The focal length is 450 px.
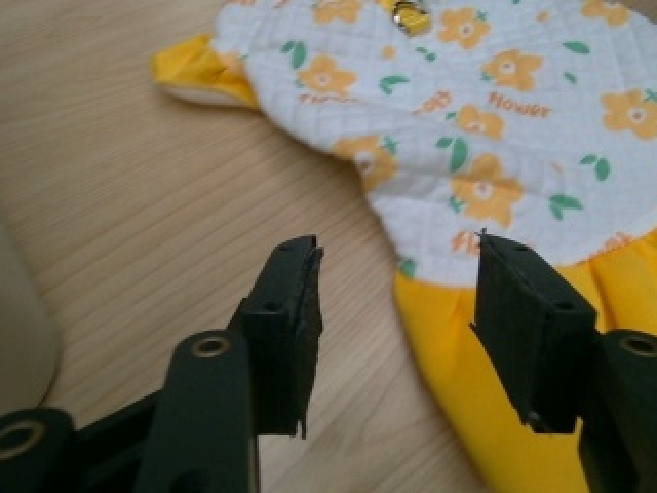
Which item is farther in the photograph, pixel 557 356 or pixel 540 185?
pixel 540 185

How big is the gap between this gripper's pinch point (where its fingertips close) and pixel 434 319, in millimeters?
51

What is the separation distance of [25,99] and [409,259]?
21.4 centimetres

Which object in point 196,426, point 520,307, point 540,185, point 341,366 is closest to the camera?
point 196,426

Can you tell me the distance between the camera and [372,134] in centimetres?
18.4

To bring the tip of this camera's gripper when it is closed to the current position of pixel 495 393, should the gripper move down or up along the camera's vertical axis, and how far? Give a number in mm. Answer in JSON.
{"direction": "down", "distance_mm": 39}

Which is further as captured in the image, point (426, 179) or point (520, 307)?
point (426, 179)

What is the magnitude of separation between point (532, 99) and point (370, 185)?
0.096 m

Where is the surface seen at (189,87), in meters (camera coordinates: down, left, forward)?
(-0.079, 0.068, 0.222)

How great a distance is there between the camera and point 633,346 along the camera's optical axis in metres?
0.066

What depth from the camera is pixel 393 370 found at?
0.499 feet

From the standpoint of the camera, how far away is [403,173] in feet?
0.591

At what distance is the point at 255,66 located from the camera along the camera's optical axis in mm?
215

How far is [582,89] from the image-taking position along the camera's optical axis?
20.8 centimetres

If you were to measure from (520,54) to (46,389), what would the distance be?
250 mm

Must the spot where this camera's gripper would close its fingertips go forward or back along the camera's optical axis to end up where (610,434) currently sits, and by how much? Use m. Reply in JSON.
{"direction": "back", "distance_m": 0.050}

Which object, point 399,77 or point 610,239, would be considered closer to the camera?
point 610,239

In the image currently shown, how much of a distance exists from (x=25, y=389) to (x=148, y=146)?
11.6 cm

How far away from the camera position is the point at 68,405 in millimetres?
151

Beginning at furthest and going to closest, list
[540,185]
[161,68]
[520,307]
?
[161,68], [540,185], [520,307]

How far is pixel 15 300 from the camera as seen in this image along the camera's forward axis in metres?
0.142

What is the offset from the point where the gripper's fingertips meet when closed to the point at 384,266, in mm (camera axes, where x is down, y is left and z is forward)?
(1, -6, 62)

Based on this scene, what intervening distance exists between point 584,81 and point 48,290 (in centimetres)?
25.5

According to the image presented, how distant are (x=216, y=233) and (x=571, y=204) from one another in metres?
0.147

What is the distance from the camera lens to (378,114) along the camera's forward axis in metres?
0.192

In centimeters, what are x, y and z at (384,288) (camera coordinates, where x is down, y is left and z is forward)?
(1.6, -2.2, 16.9)

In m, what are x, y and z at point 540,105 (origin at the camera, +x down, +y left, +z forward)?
(-0.067, -0.102, 0.206)
